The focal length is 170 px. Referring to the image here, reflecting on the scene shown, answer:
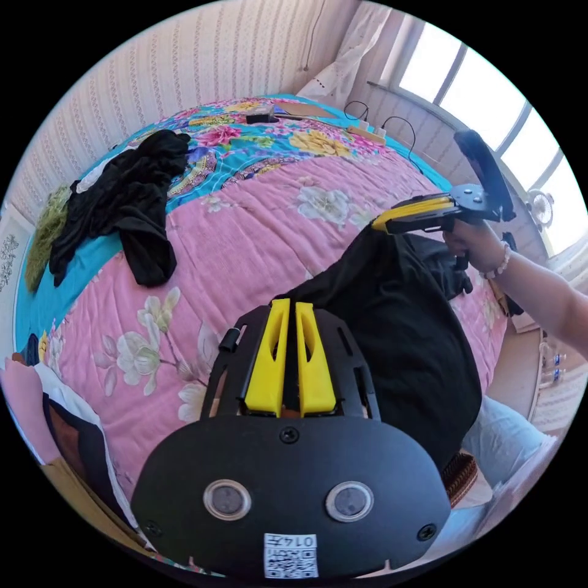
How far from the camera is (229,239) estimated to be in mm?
276

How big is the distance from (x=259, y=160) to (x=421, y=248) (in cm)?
48.0

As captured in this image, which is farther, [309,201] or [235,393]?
[309,201]

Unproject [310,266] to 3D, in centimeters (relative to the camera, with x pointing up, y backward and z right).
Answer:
(5.7, -28.5, 2.5)

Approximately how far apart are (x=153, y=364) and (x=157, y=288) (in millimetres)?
120

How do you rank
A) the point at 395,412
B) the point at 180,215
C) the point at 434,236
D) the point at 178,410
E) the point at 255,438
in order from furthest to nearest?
the point at 434,236 → the point at 180,215 → the point at 395,412 → the point at 178,410 → the point at 255,438

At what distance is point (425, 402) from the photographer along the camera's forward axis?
23.4 centimetres

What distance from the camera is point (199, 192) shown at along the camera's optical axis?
0.313 meters

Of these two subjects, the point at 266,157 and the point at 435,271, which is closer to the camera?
the point at 435,271

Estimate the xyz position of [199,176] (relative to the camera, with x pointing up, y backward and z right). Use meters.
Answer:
(0.316, -0.331, -0.244)

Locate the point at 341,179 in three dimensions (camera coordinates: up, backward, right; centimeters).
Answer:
(31.9, -38.2, 12.2)

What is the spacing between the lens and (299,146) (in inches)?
16.90

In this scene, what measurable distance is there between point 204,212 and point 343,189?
0.324 m

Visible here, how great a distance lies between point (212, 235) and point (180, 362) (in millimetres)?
216

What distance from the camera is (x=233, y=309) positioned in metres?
0.245

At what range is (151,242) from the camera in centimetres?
22.2

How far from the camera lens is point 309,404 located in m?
0.061

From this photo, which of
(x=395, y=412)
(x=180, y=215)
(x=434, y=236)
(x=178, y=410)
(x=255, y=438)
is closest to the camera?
(x=255, y=438)

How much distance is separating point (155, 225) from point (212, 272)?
156 millimetres

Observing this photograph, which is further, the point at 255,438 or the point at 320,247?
the point at 320,247

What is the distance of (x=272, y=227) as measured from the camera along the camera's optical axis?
293 millimetres

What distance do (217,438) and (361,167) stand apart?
2.173 feet

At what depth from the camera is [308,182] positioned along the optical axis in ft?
1.167
